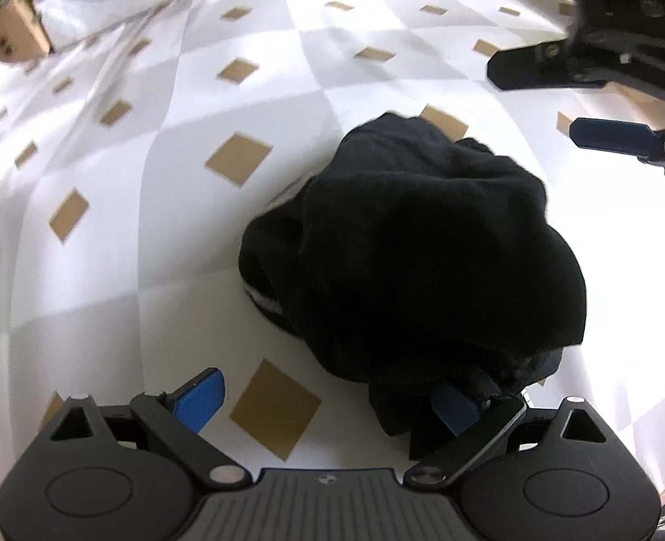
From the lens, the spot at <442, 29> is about 41.7 centimeters away.
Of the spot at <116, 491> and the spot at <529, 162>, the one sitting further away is the spot at <529, 162>.
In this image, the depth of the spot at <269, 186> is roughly 24.2 centimeters.
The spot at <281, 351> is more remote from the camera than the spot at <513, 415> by 12.0 centimeters.
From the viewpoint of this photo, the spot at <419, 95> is 29.1 centimeters away.
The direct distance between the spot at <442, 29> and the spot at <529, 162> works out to 32.3 centimeters.
